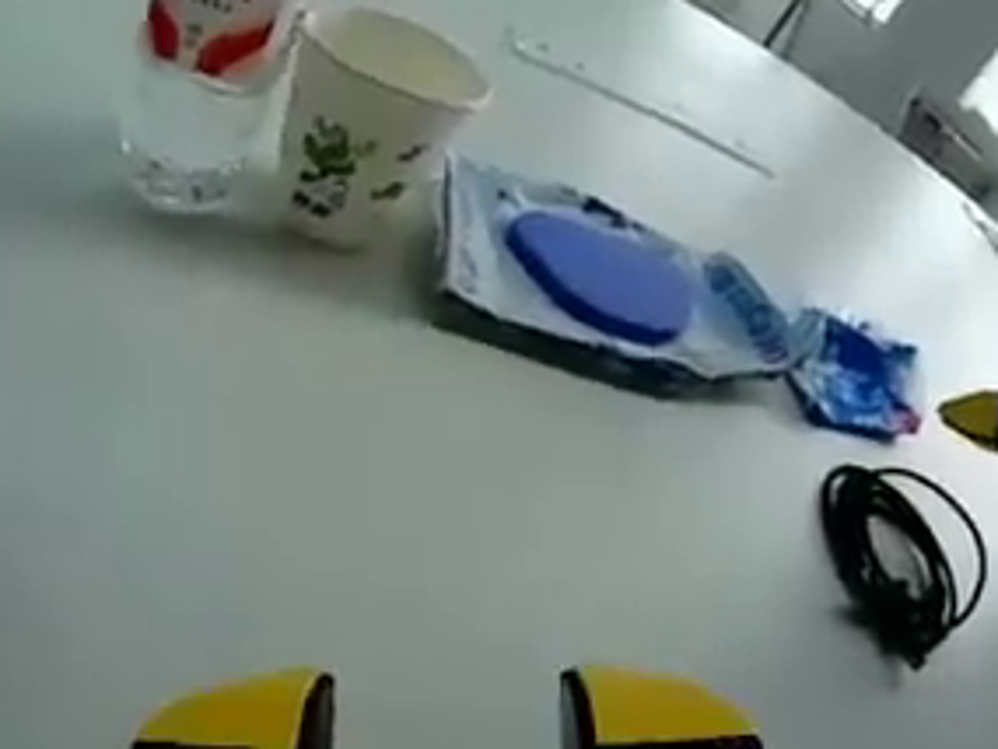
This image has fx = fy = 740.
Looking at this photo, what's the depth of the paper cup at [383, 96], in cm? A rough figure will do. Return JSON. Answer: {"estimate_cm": 24}
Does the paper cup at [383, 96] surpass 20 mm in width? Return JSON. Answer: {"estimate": true}
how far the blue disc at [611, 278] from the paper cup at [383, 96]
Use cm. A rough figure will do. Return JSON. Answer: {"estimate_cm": 16}
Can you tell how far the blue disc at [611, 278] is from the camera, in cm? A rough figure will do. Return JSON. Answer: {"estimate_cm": 35}
